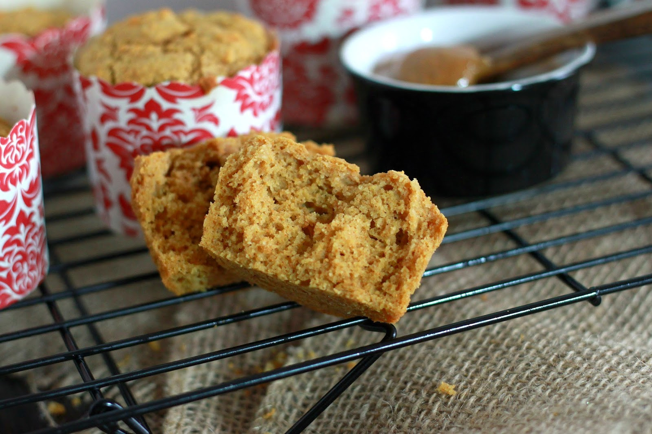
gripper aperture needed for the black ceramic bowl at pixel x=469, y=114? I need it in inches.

3.2 inches

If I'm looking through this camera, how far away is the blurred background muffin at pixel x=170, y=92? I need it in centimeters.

29.8 centimeters

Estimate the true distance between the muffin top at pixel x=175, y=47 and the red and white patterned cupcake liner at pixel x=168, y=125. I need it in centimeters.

2.7 centimeters

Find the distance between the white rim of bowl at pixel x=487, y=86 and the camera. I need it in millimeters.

312 millimeters

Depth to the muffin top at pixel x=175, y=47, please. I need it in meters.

0.311 meters

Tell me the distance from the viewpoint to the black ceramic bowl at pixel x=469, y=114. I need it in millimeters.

315 millimeters

